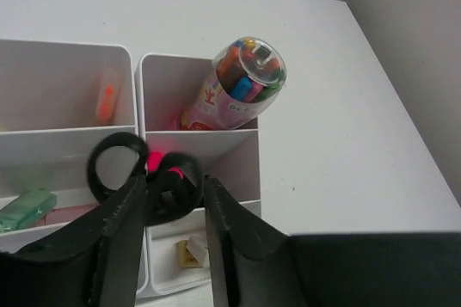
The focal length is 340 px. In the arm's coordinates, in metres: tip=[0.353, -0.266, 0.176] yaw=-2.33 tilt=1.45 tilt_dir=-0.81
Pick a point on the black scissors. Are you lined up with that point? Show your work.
Black scissors: at (173, 195)
Going straight down, the gripper lands at: (95, 266)
Error right in the picture: about 0.026 m
Error up in the picture: about 0.026 m
Picture right, in the arm's axes = (cos(yaw), sin(yaw)) = (cos(-2.33), sin(-2.33)) = (-0.688, -0.725)
Picture up, in the arm's axes = (-sin(yaw), cos(yaw)) = (0.725, -0.688)
Move = error right * picture right + error up * picture up = 0.026 * (-0.688, -0.725) + 0.026 * (0.725, -0.688) = (0.001, -0.037) m
Target = tip + move = (0.353, -0.266) + (0.001, -0.037) = (0.354, -0.303) m
Length of the move = sqrt(0.001^2 + (-0.037)^2) = 0.037 m
Lined up (within 0.02 m)? 0.037 >= 0.02, so no
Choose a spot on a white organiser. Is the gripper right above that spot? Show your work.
White organiser: at (169, 79)
Going straight down, the gripper lands at: (95, 266)
Error right in the picture: about 0.015 m
Error up in the picture: about 0.109 m
Picture right, in the arm's axes = (cos(yaw), sin(yaw)) = (cos(-2.33), sin(-2.33)) = (-0.688, -0.725)
Picture up, in the arm's axes = (-sin(yaw), cos(yaw)) = (0.725, -0.688)
Move = error right * picture right + error up * picture up = 0.015 * (-0.688, -0.725) + 0.109 * (0.725, -0.688) = (0.069, -0.086) m
Target = tip + move = (0.353, -0.266) + (0.069, -0.086) = (0.422, -0.352) m
Length of the move = sqrt(0.069^2 + (-0.086)^2) = 0.110 m
Lined up (within 0.02 m)? 0.110 >= 0.02, so no
